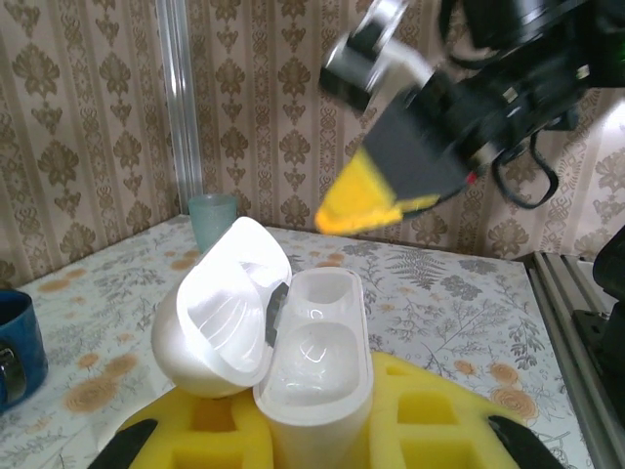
the point at (232,336) camera range ... 68 mm
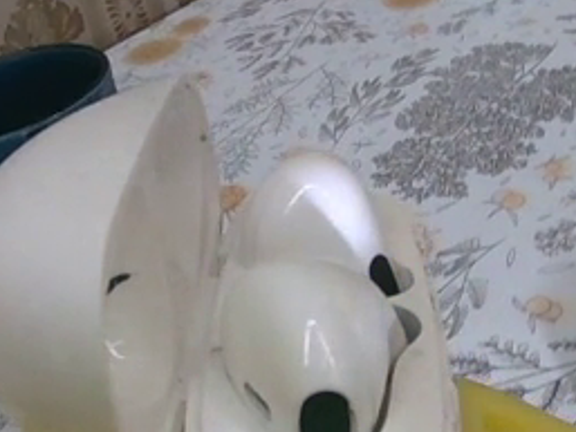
the point at (234,325) camera range ... 68 mm
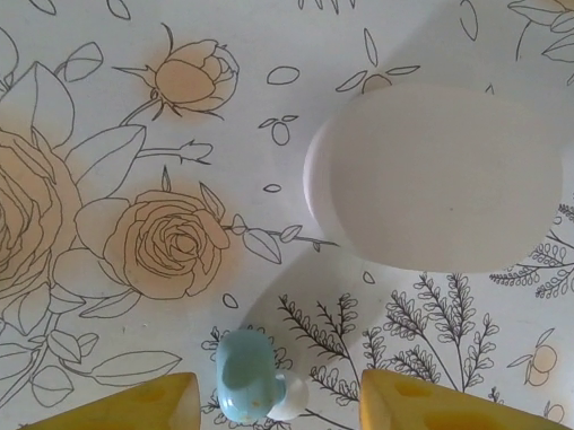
the point at (249,190) camera range ... 108 mm
